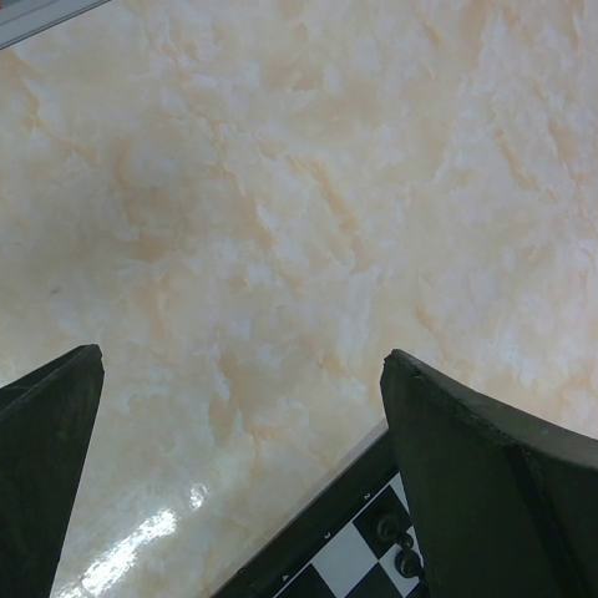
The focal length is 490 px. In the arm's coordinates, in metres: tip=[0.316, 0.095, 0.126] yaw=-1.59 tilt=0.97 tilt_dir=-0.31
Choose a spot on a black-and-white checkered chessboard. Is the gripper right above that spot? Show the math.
Black-and-white checkered chessboard: pixel (355, 566)
Spot straight below the gripper: (157, 344)
Offset right in the picture ~ 0.109 m
Offset up in the picture ~ -0.126 m
Picture right, in the arm's axes = (cos(yaw), sin(yaw)) = (cos(-1.59), sin(-1.59)) = (-0.019, -1.000)
Picture up, in the arm's axes = (-sin(yaw), cos(yaw)) = (1.000, -0.019)
Move = offset right * picture right + offset up * picture up = 0.109 * (-0.019, -1.000) + (-0.126) * (1.000, -0.019) = (-0.128, -0.107) m
Goal = tip + move = (0.316, 0.095) + (-0.128, -0.107) = (0.188, -0.012) m
Distance to move = sqrt((-0.128)**2 + (-0.107)**2) = 0.167 m
Lined up (within 0.02 m)? 0.167 >= 0.02, so no
